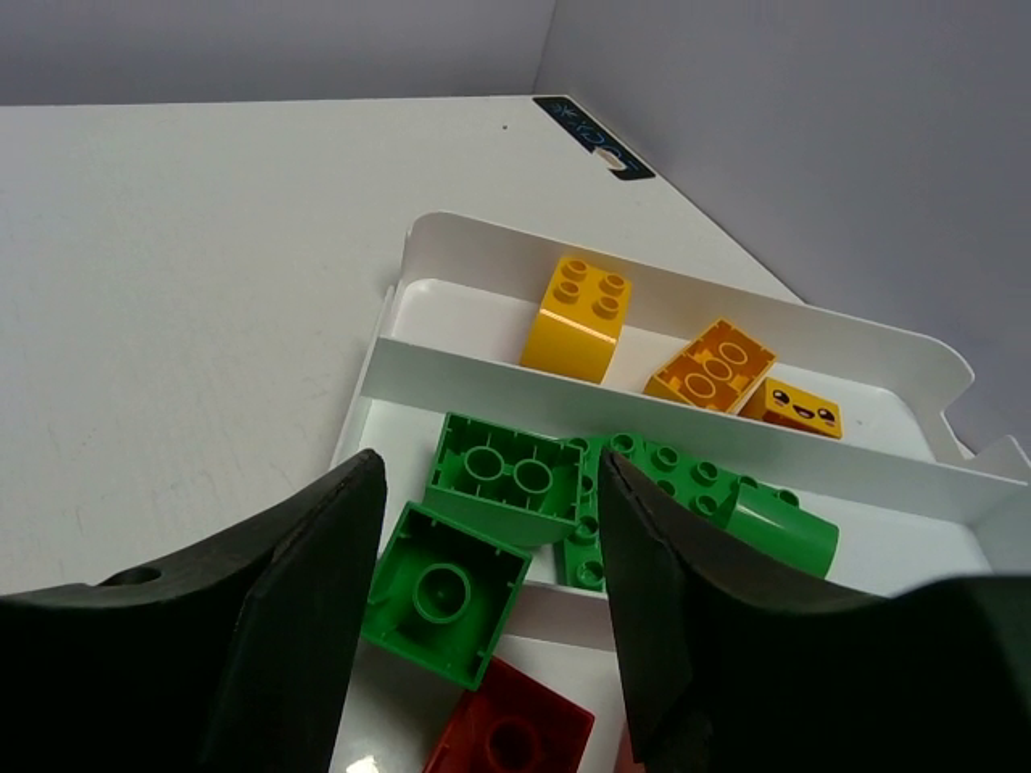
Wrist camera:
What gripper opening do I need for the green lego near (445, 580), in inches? 1.2 in.
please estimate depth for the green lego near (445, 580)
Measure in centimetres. 14.6 cm.
